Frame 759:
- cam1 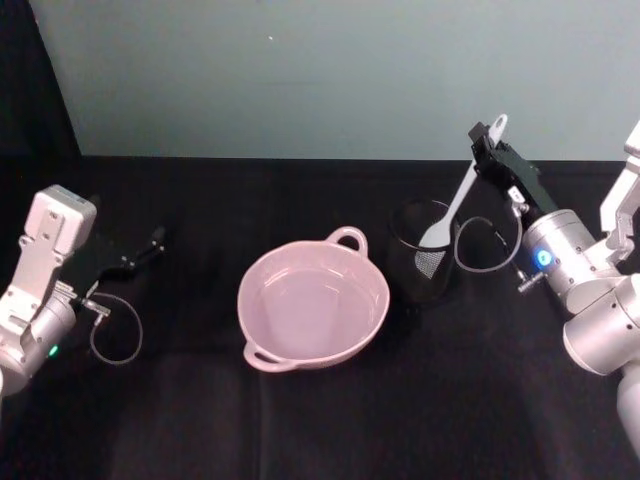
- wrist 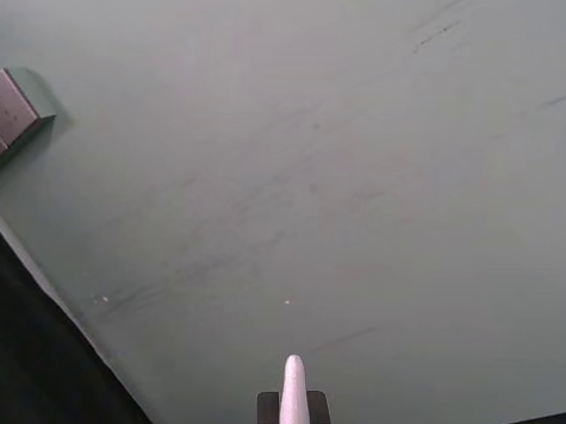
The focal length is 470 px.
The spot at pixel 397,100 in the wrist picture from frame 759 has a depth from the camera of 22.9 inches.
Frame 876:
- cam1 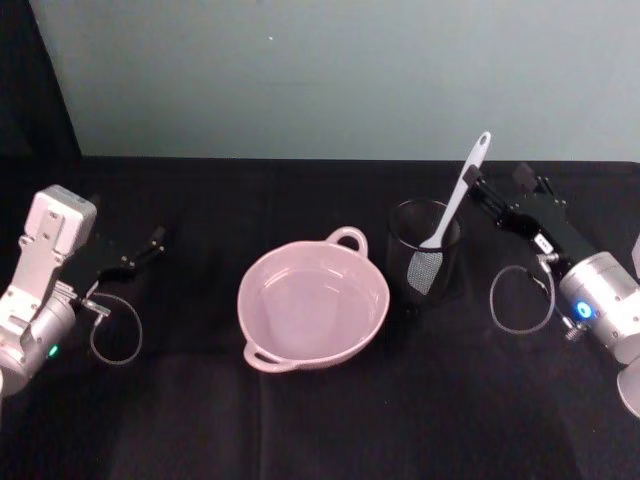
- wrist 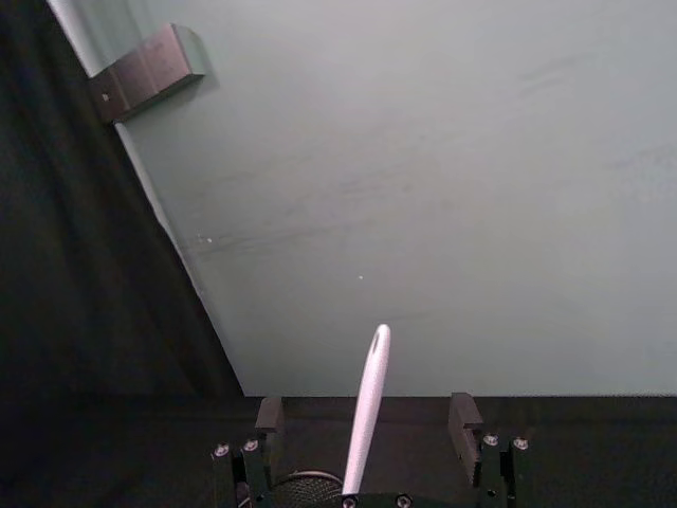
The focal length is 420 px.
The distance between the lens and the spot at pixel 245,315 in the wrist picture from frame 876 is 36.9 inches.
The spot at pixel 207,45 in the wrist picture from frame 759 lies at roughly 24.6 inches from the camera.
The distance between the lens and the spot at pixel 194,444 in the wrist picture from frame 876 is 19.7 inches.
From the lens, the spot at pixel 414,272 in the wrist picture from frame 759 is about 25.5 inches away.
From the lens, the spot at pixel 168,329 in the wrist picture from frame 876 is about 36.8 inches away.
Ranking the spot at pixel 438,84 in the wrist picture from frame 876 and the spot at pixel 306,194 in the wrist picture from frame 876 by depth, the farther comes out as the spot at pixel 306,194 in the wrist picture from frame 876.
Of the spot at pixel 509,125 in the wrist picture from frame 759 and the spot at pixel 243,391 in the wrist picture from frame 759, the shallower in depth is the spot at pixel 509,125 in the wrist picture from frame 759.
